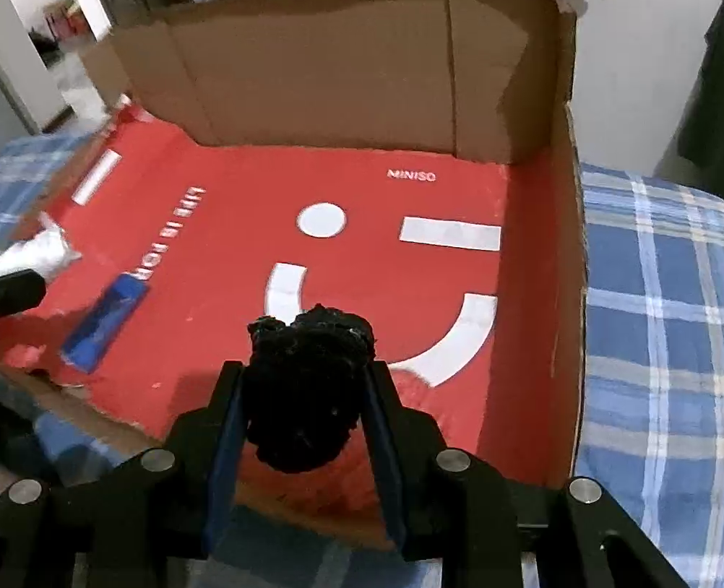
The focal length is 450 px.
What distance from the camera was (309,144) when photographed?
13.82 inches

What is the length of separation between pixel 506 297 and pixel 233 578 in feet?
0.687

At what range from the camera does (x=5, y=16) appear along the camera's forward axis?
1522mm

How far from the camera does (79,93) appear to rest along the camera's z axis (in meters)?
2.415

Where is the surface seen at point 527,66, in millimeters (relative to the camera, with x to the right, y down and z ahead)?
(110, -139, 242)

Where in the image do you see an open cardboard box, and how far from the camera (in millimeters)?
(342,53), 273 millimeters

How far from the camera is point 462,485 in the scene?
0.072 m

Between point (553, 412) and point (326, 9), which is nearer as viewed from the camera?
point (553, 412)

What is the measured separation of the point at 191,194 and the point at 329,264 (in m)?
0.149

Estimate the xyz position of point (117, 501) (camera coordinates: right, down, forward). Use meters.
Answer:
(-0.039, 0.036, 0.061)

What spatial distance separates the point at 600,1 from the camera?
31.21 inches

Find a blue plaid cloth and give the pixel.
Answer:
(687, 350)

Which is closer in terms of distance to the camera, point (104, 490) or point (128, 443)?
point (104, 490)

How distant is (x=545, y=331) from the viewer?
8.35 inches

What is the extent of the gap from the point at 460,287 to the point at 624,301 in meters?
0.105

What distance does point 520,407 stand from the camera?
20.4 cm

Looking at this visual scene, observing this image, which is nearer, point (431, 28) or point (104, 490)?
point (104, 490)

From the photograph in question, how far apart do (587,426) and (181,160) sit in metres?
0.372

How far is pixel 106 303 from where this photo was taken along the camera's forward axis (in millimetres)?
268
